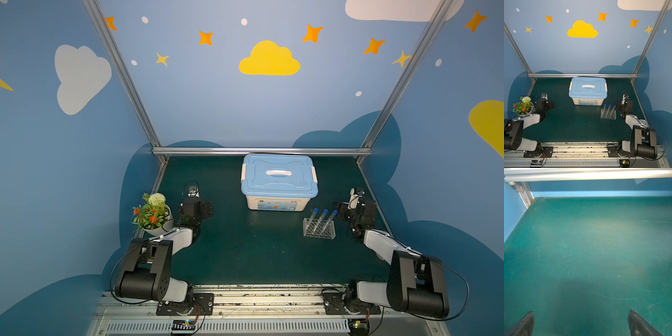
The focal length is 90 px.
What's the distance from my viewpoint to the surface at 636,203? Round it.
Answer: Around 32 centimeters.
How far into the scene is the metal rail at pixel 593,175, counting from the camera? Round it.
Answer: Around 27 centimeters.
The surface at 524,274 is it farther from camera than the surface at 659,215?
Answer: No.
please estimate depth for the surface at 610,189
Round it.
Answer: Around 35 centimeters.
the depth at the surface at 659,221? Round it.
Answer: Around 27 centimeters.
depth of the surface at 585,216
Round it.
Answer: Around 29 centimeters.
What's the 3D distance the metal rail at pixel 593,175 to the surface at 659,215? Round it.
Answer: Around 21 centimeters.
